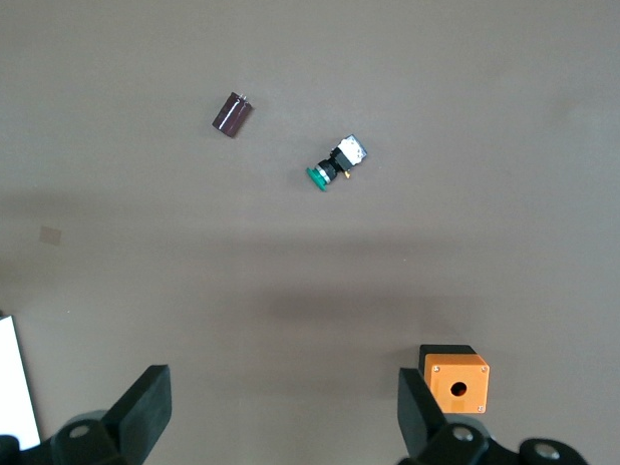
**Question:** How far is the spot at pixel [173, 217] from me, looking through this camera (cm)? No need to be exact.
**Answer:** approximately 55 centimeters

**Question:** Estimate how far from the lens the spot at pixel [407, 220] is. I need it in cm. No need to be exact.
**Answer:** approximately 55 centimeters

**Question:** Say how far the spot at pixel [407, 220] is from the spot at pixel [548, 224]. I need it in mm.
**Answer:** approximately 199 millimeters

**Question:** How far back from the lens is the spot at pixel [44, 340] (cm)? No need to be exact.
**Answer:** approximately 59 centimeters

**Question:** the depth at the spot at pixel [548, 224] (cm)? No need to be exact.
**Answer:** approximately 54 centimeters

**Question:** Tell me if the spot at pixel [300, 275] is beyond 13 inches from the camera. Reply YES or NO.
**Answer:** YES

